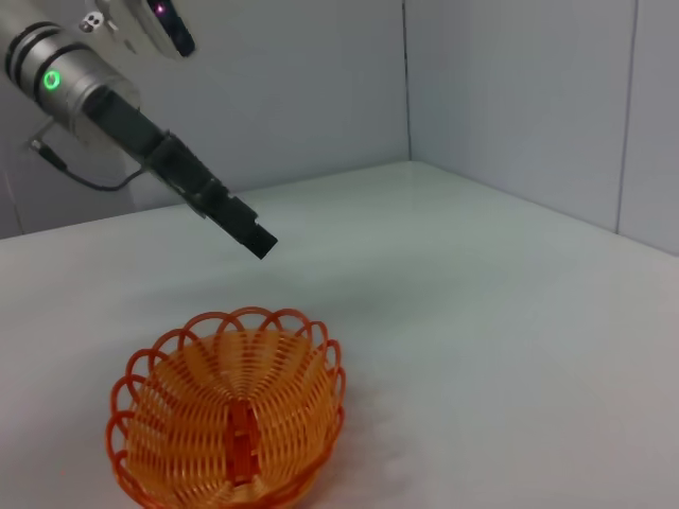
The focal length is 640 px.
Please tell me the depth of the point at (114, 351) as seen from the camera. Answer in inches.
That's 19.2 in.

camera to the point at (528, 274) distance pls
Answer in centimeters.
Somewhere near 54.9 cm.

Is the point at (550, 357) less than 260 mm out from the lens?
no

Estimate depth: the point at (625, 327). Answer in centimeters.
About 45.6 cm from the camera.

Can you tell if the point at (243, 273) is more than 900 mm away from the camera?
no

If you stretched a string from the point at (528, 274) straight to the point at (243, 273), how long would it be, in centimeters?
approx 26.0 cm

